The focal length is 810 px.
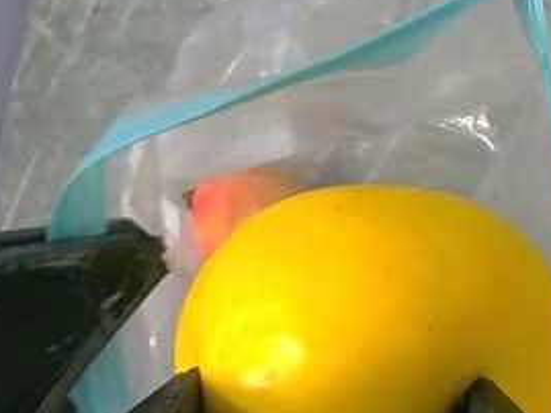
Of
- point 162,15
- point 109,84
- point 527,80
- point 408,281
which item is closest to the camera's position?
point 408,281

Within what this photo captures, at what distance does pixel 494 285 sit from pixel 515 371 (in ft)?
0.05

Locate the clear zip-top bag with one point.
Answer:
(367, 64)

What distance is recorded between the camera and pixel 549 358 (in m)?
0.15

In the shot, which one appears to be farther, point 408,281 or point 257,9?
point 257,9

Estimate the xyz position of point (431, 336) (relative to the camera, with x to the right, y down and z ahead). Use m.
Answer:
(0.026, 0.021, 0.130)

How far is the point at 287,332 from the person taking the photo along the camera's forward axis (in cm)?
13.1

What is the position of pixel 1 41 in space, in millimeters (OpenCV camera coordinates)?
(-212, -126, 669)

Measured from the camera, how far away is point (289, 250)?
0.458ft

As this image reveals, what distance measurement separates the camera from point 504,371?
138mm

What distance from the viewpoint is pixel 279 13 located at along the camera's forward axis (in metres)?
0.42

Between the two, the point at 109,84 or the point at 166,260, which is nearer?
the point at 166,260

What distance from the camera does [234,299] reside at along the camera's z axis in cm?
13.9

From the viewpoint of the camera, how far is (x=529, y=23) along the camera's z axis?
0.32m

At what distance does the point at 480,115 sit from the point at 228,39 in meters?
0.17

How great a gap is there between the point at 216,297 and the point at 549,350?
0.209 feet

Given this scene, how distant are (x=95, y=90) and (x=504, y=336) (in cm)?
46.7

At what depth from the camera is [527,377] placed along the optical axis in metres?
0.14
